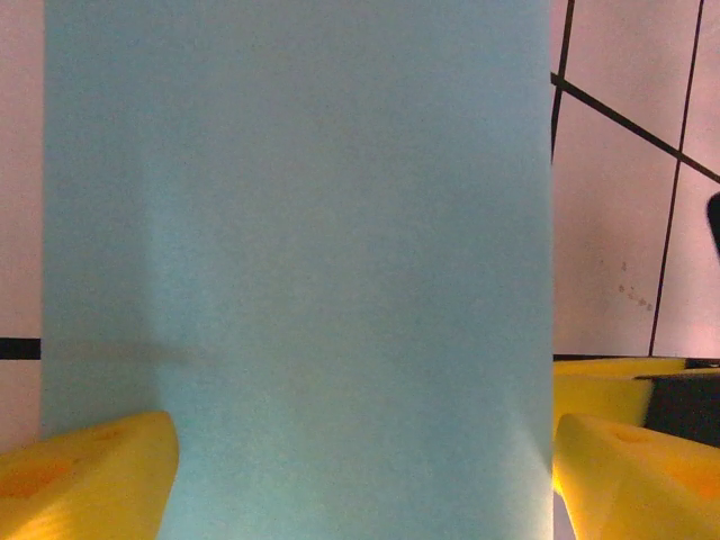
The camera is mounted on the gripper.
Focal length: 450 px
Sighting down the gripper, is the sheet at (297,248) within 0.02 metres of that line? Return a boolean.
false
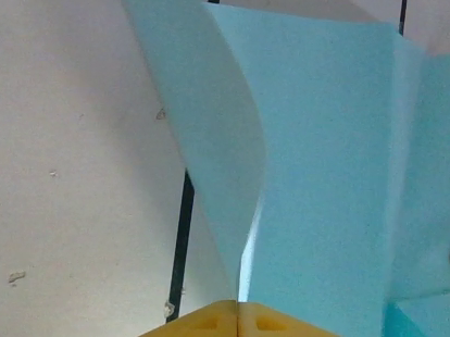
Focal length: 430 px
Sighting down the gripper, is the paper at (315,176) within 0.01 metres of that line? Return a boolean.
false
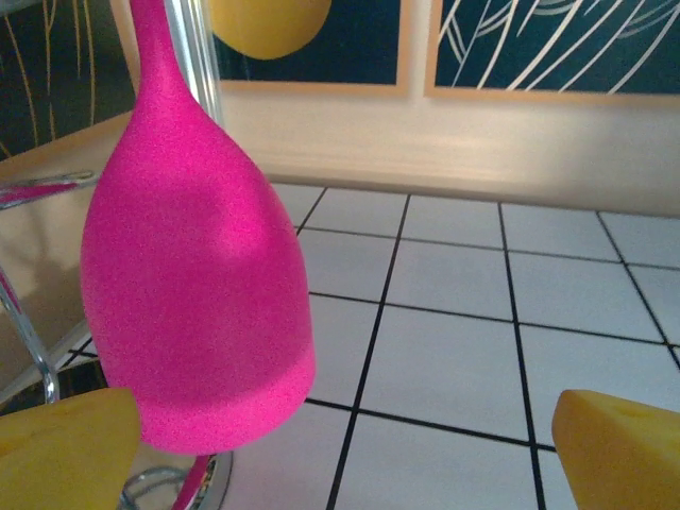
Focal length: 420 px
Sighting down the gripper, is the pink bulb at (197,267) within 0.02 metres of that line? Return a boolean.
false
